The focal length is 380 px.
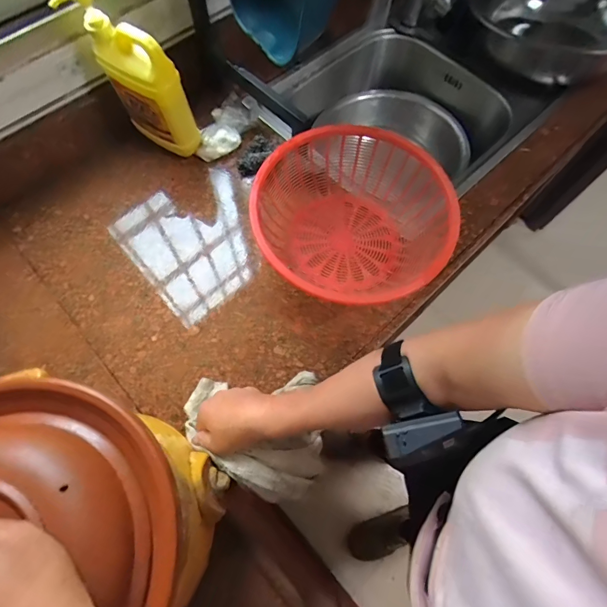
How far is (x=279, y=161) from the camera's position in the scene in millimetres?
567

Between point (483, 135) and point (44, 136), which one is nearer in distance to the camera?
point (44, 136)

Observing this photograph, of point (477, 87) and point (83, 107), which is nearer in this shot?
point (83, 107)

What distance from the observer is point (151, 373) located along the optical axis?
52.5 cm

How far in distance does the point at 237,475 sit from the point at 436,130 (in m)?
0.813

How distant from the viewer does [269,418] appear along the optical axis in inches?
15.21

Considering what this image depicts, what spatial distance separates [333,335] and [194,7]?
21.87 inches

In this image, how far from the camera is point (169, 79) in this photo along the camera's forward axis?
20.64 inches

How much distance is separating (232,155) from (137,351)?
1.219ft

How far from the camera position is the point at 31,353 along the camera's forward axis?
0.525 m

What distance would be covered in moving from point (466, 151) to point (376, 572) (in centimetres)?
111.7

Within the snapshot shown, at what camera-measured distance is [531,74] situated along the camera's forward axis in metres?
0.726

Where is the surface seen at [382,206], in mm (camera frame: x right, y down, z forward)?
(129, -160, 622)

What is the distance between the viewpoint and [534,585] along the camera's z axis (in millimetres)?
197

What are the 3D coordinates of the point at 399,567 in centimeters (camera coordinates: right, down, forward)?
(27.4, 74.9, 107.7)

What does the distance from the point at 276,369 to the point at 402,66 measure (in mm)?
763

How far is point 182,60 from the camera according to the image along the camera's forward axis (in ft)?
2.189

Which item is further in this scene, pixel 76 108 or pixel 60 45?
pixel 76 108

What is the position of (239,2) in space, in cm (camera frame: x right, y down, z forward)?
(-8.2, -39.0, 49.1)

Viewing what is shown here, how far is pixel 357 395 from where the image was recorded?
0.354 metres

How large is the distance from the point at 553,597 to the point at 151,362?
486mm

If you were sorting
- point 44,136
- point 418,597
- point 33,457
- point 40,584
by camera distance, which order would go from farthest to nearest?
point 44,136
point 418,597
point 33,457
point 40,584

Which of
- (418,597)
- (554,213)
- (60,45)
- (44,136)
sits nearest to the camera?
(418,597)
